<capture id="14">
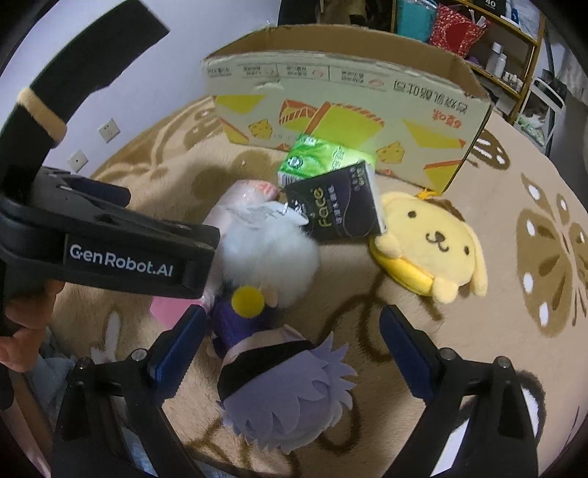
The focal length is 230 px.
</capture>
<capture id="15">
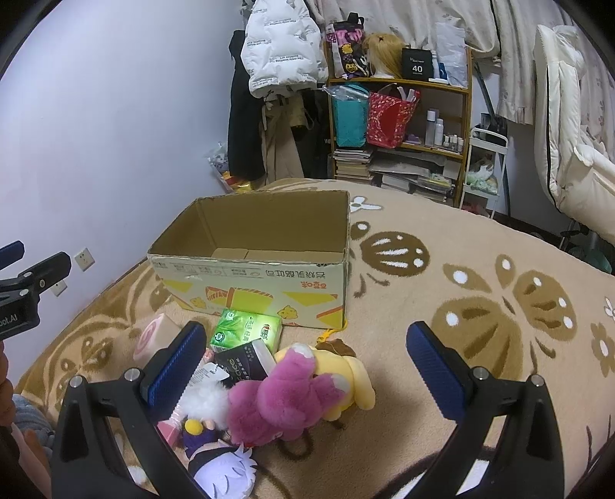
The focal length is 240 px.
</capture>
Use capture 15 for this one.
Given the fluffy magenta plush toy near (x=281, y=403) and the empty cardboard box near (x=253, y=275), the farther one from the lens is the empty cardboard box.
